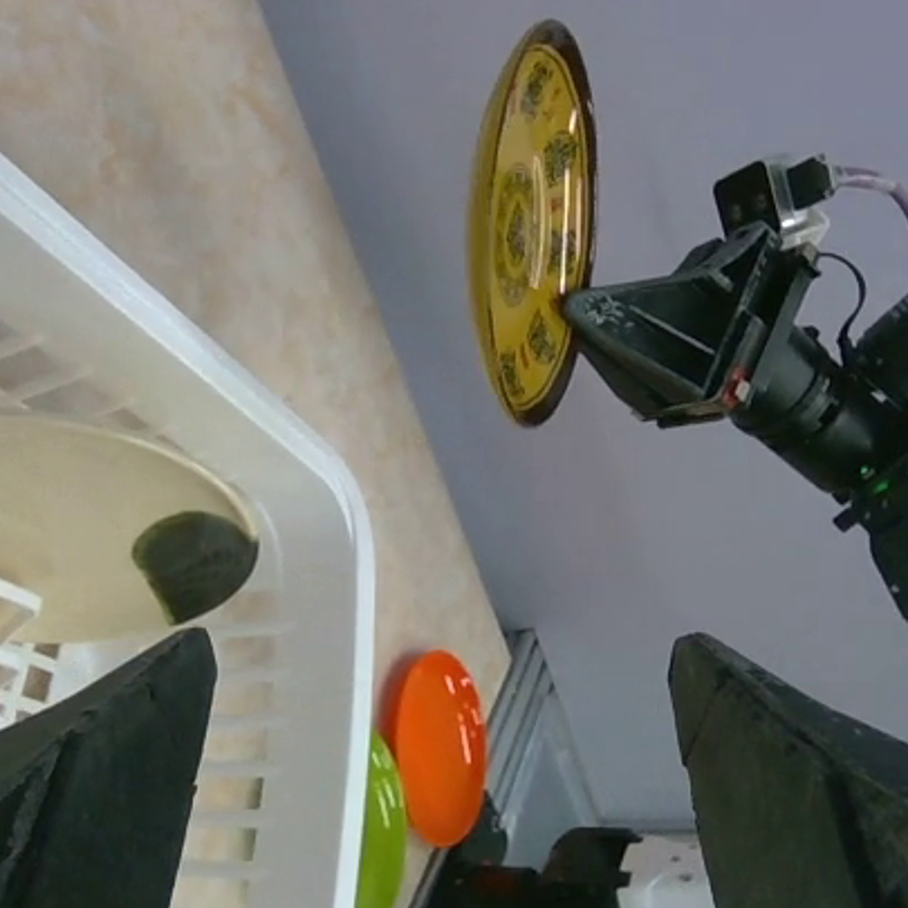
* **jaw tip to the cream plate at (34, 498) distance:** 200 millimetres
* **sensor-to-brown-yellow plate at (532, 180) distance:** 368 millimetres
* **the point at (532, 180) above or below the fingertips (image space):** above
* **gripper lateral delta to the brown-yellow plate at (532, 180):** right: 36 millimetres
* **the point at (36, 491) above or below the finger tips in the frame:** above
